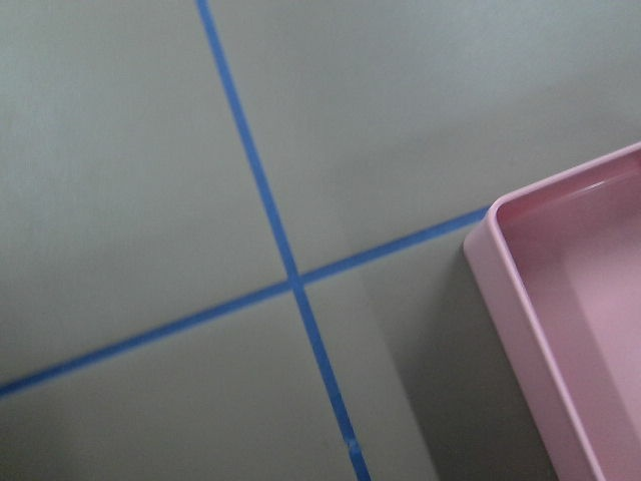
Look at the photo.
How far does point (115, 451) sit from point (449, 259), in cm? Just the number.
31
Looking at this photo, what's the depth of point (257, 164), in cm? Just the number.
40
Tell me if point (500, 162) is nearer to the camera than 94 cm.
yes
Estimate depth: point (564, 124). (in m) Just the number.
0.40
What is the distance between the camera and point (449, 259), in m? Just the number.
0.38
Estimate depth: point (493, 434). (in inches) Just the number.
14
